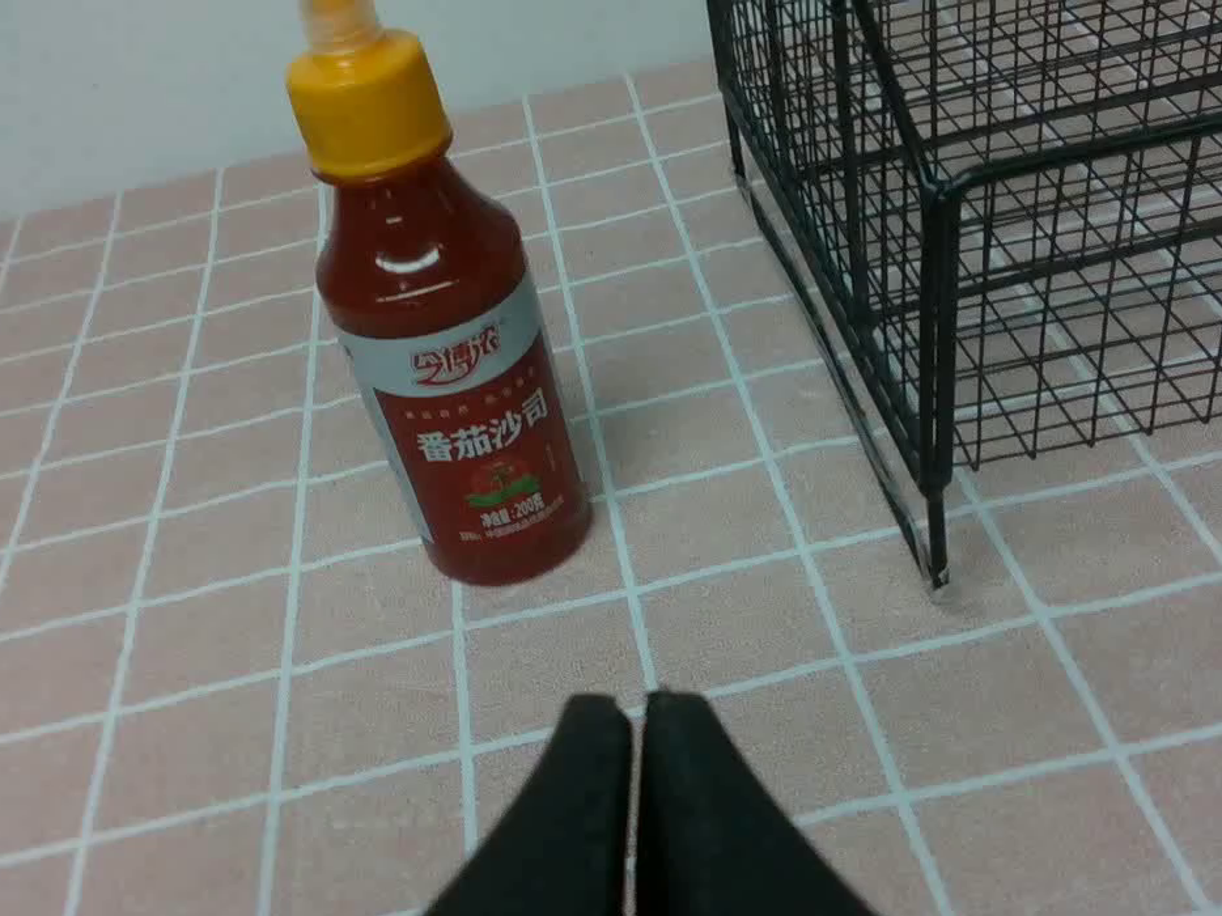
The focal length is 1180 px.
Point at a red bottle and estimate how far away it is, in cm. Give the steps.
Pixel: (423, 272)
Endpoints: (330, 314), (524, 260)
Apparent size = √((524 - 330)² + (314 - 260)²) = 201 px
Physical size ≈ 4.7 cm
Distance from the camera = focal length × physical size / apparent size = 1180 × 4.7 / 201 = 27.6 cm
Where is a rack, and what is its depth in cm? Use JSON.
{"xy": [1097, 198], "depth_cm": 41.6}
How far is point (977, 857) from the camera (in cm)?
24.9
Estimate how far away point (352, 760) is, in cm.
29.6
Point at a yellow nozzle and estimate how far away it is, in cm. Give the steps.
Pixel: (359, 83)
Endpoints: (291, 104), (425, 59)
Apparent size = √((425 - 291)² + (104 - 59)²) = 141 px
Physical size ≈ 2.9 cm
Distance from the camera = focal length × physical size / apparent size = 1180 × 2.9 / 141 = 24.3 cm
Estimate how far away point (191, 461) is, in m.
0.401
